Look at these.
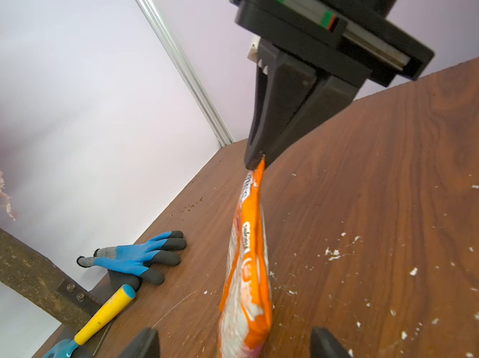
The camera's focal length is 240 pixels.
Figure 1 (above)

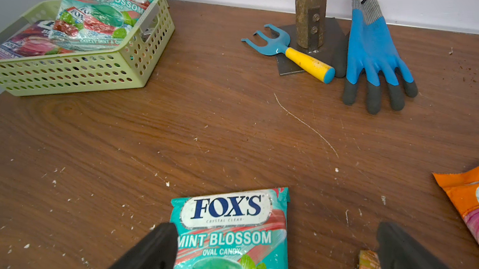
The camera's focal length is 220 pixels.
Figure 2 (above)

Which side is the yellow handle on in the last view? Right.
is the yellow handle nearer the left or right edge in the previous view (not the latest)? Left.
